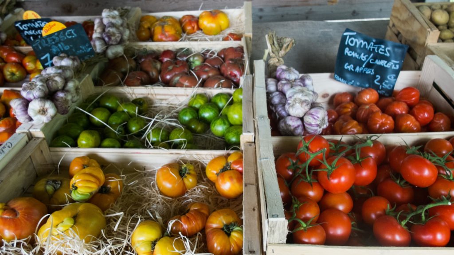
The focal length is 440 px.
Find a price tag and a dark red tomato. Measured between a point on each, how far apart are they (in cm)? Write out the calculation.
Price tag: at (369, 62), depth ≈ 111.6 cm
Dark red tomato: at (391, 232), depth ≈ 70.1 cm
Gap in the image plane ≈ 34.3 cm
Depth gap = 111.6 - 70.1 = 41.5 cm
Distance = sqrt(gap in the image plane^2 + depth gap^2) = sqrt(34.3^2 + 41.5^2) = 53.8 cm
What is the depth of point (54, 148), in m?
0.977
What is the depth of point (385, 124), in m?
0.966
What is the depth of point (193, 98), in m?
1.186
